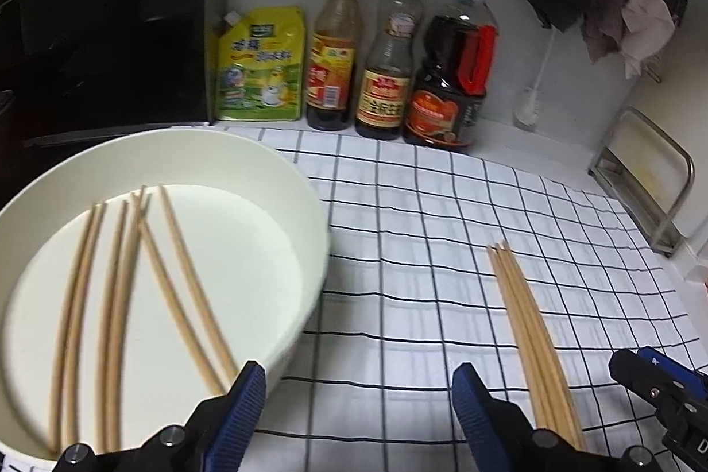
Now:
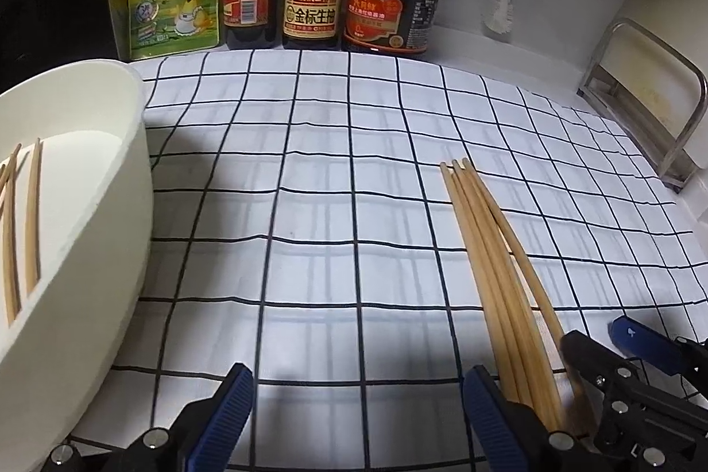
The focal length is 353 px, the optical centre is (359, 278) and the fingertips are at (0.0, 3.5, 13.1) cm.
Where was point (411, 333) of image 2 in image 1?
[475, 361]
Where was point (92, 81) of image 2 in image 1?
[228, 149]
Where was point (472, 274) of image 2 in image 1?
[510, 324]
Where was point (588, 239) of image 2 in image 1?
[588, 301]
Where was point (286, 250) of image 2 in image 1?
[392, 304]
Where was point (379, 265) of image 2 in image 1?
[453, 317]
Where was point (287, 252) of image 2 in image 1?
[393, 305]
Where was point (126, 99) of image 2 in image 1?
[263, 172]
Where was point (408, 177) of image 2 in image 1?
[465, 255]
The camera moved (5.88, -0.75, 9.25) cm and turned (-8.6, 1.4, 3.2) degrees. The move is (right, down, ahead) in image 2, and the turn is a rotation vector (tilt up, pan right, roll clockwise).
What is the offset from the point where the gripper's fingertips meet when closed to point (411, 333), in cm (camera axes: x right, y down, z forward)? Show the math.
Same point in image 1: (475, 361)
Lens distortion: too large to triangulate
Depth by eye ~ 16.9 cm
Right of the camera = (x - centre x) * depth / focal length = (411 - 359) * 16.9 / 353 = 2.5 cm
Down from the camera = (y - centre y) * depth / focal length = (333 - 278) * 16.9 / 353 = 2.6 cm
From the fingertips = (right, down, depth) - fingertips = (2.5, 2.6, 16.9) - (0.0, 3.5, 13.1) = (2.5, -0.9, 3.8) cm
Between the fingers? no
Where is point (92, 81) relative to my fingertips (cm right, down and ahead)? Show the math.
Same point in image 1: (228, 149)
Lens distortion: too large to triangulate
Depth by eye ~ 16.0 cm
Right of the camera ~ -18.2 cm
Down from the camera ~ -13.5 cm
From the fingertips = (right, down, depth) - fingertips = (-18.2, -13.5, 16.0) - (0.0, 3.5, 13.1) = (-18.2, -17.0, 2.9) cm
Between the fingers? no
